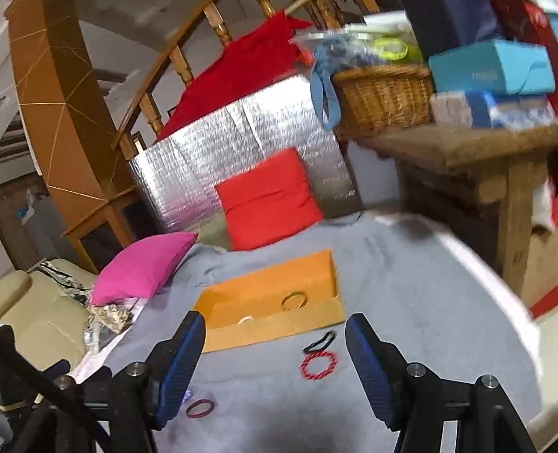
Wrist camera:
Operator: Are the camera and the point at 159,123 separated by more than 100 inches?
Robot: No.
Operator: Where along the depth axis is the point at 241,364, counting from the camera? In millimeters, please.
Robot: The camera is 477 millimeters from the point at 241,364.
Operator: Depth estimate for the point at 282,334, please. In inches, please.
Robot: Its depth is about 19.8 inches.
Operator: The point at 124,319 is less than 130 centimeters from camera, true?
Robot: Yes.
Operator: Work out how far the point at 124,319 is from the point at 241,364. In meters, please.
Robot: Roughly 0.642 meters.
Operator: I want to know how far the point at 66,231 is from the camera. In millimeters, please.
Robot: Somewhere near 1127 millimeters.
